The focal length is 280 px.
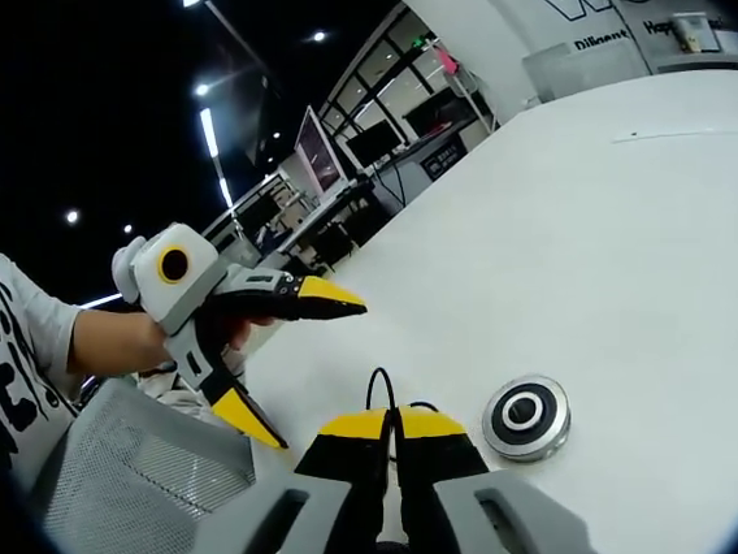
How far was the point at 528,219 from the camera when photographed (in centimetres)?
24.8

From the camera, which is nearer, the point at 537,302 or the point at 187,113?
the point at 537,302

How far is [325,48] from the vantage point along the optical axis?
8.931ft

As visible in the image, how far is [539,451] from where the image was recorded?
0.083m

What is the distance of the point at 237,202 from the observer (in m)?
4.651

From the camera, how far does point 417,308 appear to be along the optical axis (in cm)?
25.8

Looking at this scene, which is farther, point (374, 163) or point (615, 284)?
point (374, 163)

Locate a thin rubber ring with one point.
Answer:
(380, 384)

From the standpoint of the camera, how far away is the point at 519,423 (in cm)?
9.5

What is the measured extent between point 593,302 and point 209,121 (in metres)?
3.230

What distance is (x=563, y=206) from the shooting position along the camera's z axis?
0.721 feet

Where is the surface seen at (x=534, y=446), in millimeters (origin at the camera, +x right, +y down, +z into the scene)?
(69, 72, 84)

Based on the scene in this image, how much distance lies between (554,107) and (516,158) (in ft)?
1.373

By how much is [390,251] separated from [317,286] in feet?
0.881

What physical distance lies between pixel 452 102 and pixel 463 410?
102.74 inches

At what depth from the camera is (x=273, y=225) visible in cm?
357.2

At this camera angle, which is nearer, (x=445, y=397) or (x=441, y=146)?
(x=445, y=397)

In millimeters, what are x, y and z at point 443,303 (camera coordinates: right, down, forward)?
(66, 24, 238)
